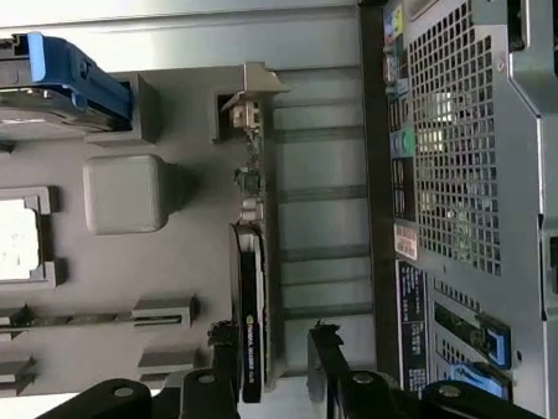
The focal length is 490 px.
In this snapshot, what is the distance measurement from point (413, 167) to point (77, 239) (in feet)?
0.694

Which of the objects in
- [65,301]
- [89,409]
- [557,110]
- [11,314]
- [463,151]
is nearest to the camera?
[89,409]

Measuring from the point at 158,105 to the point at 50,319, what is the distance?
0.151m

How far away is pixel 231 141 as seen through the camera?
0.304 m

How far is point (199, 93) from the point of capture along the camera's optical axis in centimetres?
30.8

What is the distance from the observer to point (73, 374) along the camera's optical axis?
0.313 m

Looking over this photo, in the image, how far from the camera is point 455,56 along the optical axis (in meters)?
0.213

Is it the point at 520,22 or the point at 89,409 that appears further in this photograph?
the point at 520,22

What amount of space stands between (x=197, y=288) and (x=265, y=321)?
8.4 cm

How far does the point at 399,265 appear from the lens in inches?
12.41

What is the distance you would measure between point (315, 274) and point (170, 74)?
0.526 ft

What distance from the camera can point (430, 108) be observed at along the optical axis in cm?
24.6

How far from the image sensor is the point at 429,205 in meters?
0.257

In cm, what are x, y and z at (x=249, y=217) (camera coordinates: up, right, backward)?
(-0.4, -1.5, -25.2)

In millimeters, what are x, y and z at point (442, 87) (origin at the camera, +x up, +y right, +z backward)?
(57, 76, -230)

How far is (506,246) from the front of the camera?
0.185m

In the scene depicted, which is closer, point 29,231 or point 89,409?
point 89,409

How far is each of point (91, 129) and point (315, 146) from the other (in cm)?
14.1

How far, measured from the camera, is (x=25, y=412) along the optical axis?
0.322m

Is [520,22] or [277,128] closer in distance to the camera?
[520,22]

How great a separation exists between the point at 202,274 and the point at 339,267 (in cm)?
9.0

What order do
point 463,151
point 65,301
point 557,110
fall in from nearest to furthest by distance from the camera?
point 557,110, point 463,151, point 65,301

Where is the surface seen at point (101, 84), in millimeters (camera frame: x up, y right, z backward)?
(56, -80, -213)
